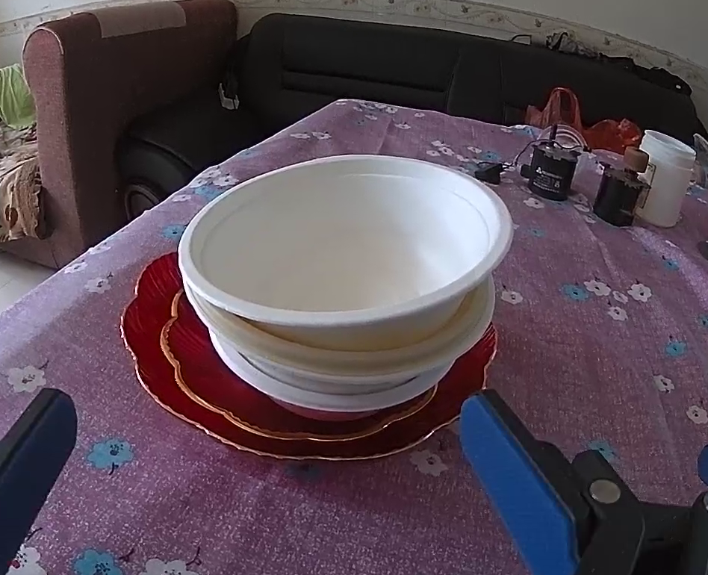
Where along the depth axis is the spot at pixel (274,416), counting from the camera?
209 millimeters.
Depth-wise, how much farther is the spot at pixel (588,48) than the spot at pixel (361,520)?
1271 millimeters.
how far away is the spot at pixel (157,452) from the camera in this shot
202 millimeters.
